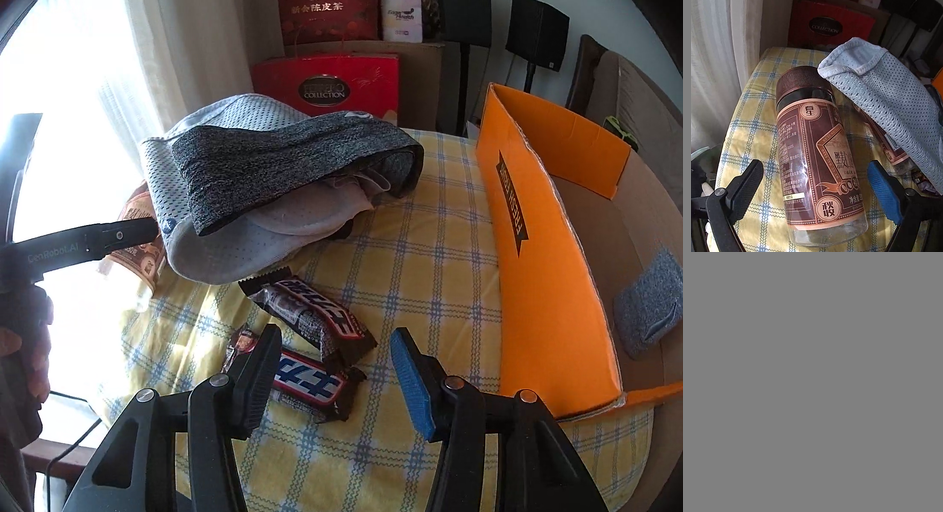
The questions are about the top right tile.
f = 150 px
the brown-labelled jar seen at <817, 158> span across ... 56 millimeters
depth at the curtain seen at <704, 39> ... 162 millimeters
the yellow checked cloth seen at <749, 130> camera range ... 163 millimeters
